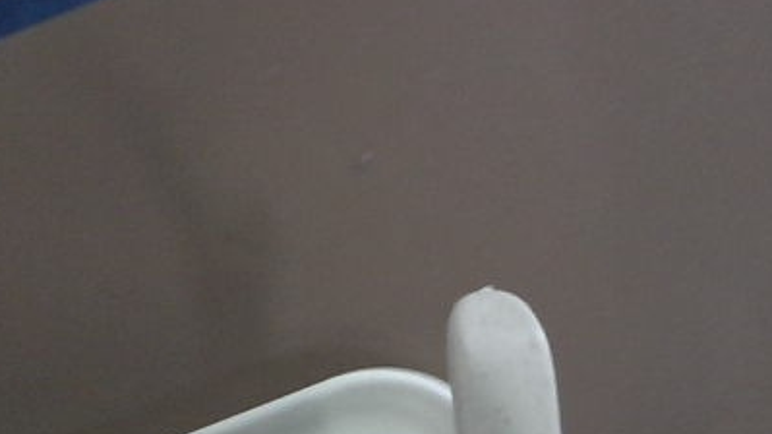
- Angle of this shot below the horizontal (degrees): 88°
